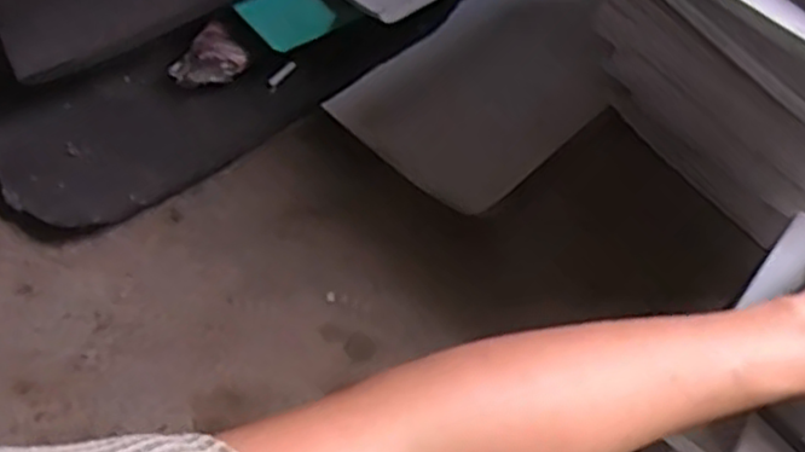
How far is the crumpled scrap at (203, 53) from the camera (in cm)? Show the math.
Opposite edges: (229, 27), (177, 84)
Actual size ≈ 6.6 cm
Apparent size = √((229 - 177)² + (84 - 27)²) = 77 px
Focal length ≈ 840 px
Depth = focal length · actual size / apparent size = 840 · 6.6 / 77 = 72.0 cm
